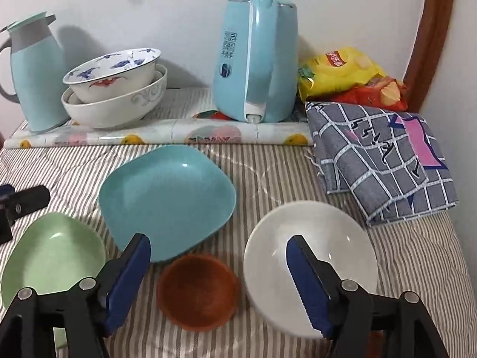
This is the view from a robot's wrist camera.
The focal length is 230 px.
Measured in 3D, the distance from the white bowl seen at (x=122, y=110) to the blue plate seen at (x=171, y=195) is 15.1 cm.
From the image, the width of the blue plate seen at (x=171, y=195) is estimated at 14.3 cm.
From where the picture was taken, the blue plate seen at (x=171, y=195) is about 27.5 cm away.
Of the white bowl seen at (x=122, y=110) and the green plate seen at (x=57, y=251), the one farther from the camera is the white bowl.
